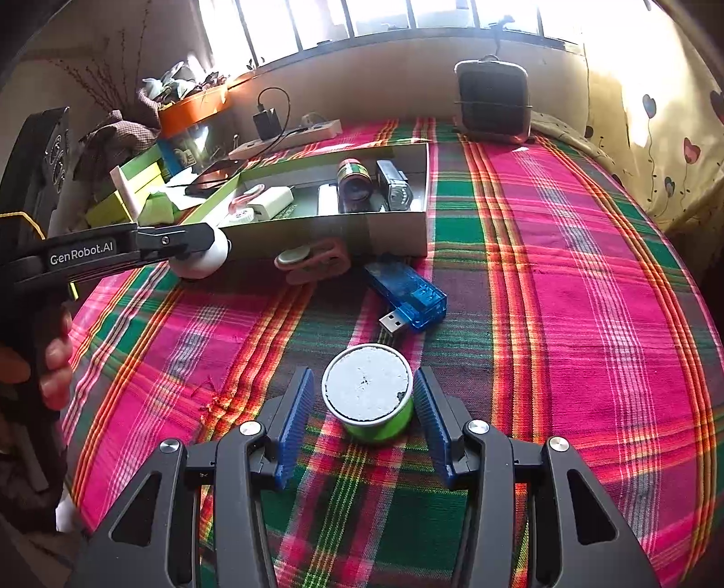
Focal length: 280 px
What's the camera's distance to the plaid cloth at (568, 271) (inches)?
Around 6.0 in.
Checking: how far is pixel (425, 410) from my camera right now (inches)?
Around 3.6 in.
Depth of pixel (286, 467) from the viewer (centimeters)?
Around 6.7 cm.
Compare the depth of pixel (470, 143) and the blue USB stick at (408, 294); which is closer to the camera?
The blue USB stick at (408, 294).
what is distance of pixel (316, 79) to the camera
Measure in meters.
Around 0.524 m.
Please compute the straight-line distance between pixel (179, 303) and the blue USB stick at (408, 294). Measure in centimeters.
Around 19.4 cm.
